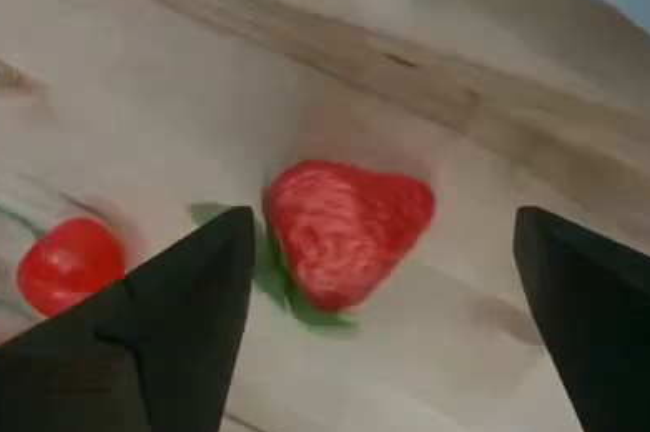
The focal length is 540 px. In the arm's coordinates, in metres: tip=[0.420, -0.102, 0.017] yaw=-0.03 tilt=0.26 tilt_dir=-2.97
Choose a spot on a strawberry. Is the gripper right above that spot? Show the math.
Strawberry: at (341, 231)
Going straight down, the gripper lands at: (401, 222)
Gap right in the image ≈ -0.011 m
Gap up in the image ≈ 0.000 m
Image right, in the arm's axes = (cos(yaw), sin(yaw)) = (cos(-0.03), sin(-0.03)) = (1.000, -0.030)
Image up, in the arm's axes = (-sin(yaw), cos(yaw)) = (0.030, 1.000)
Move = gap right × image right + gap up × image up = -0.011 × (1.000, -0.030) + 0.000 × (0.030, 1.000) = (-0.011, 0.000) m
Target = tip + move = (0.420, -0.102) + (-0.011, 0.000) = (0.409, -0.102) m
Distance to move = √((-0.011)² + 0.000²) = 0.011 m
Lined up (within 0.02 m)? 0.011 < 0.02, so yes
